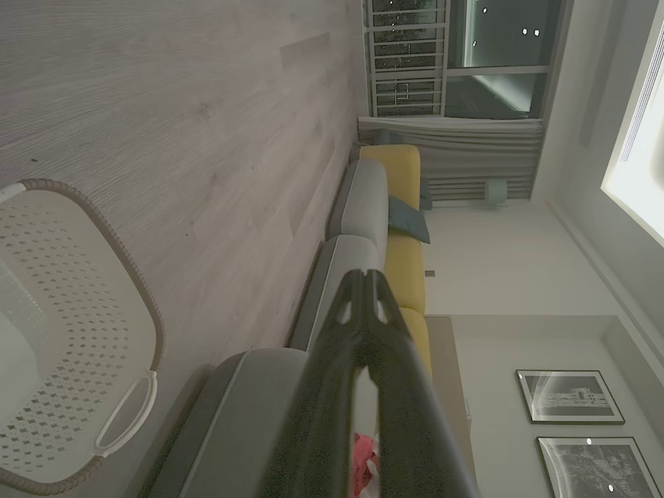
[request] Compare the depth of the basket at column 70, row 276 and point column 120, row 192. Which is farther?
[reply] My answer is point column 120, row 192.
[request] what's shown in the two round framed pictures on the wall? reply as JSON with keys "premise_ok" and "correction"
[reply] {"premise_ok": false, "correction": "the two framed pictures are rectangular, not round"}
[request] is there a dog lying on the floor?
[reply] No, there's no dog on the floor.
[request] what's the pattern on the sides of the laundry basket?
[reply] rows of small holes
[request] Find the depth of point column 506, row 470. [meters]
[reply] Roughly 2.08 m from the viewpoint.
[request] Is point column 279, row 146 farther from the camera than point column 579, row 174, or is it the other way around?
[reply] Point column 579, row 174 is deeper.
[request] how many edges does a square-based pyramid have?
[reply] eight
